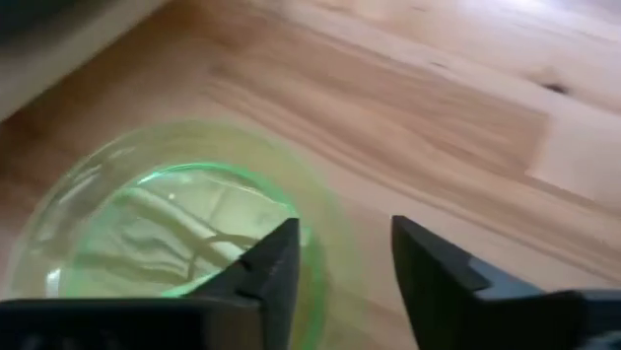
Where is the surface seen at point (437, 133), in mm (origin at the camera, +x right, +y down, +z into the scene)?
(66, -22, 165)

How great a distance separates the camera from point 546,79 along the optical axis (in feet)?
0.539

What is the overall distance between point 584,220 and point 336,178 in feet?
0.398

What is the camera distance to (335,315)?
153 millimetres

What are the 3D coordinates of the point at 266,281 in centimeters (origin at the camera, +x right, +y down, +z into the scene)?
(-0.9, 2.1, 6.4)

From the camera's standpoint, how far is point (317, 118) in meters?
0.172

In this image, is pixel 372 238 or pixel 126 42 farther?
pixel 126 42

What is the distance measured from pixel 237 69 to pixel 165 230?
0.097 meters

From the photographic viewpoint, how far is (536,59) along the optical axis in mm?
167

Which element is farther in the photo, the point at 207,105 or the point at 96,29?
the point at 207,105

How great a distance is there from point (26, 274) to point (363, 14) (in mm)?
234

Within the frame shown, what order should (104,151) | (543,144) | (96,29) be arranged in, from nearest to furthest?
(96,29) < (543,144) < (104,151)

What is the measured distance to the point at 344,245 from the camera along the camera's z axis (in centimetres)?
15.9

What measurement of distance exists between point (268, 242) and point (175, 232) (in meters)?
0.104

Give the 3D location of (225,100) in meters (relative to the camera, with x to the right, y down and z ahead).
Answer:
(-0.048, -0.042, 0.179)

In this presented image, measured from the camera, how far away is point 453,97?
0.168 meters

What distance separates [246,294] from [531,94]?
17.8 centimetres

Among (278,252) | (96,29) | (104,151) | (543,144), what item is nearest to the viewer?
(278,252)

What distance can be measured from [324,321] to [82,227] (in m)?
0.139

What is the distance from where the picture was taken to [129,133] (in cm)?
18.0

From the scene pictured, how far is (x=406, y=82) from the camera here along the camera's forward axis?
0.564 ft

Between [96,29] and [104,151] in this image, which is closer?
[96,29]

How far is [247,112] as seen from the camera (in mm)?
177
